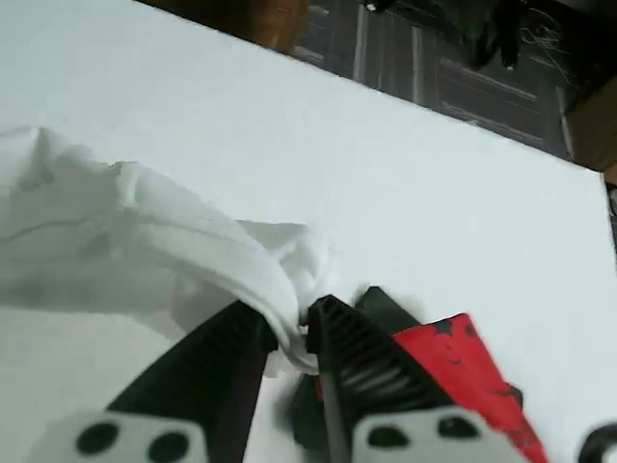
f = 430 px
Of the two, the spot at pixel x=396, y=376 and the spot at pixel x=123, y=22, which is closest to the camera? Tell me briefly.

Should be the spot at pixel x=396, y=376.

Find the distance between the spot at pixel x=219, y=174 and the camera. Answer in m. A rough figure will do. Tell me briefly.

It's 0.39 m away.

Could you check which is nearer to the camera, the spot at pixel x=74, y=25 or the spot at pixel x=449, y=330? Tell me briefly.

I'd say the spot at pixel x=449, y=330.

So how far away from us is the spot at pixel x=497, y=329 in this picture (m)? A rough figure will do. Tell me briefly.

I'd say 0.42 m.

Tell me the distance between the camera and the spot at pixel x=469, y=147. Answer in m. A rough figure will do. Tell me briefly.

It's 0.51 m away.

In three-dimensional space, how far apart are the spot at pixel x=449, y=330 and the spot at pixel x=469, y=147 (m)? A rough figure will do. Tell me briefly.

It comes to 0.25 m.

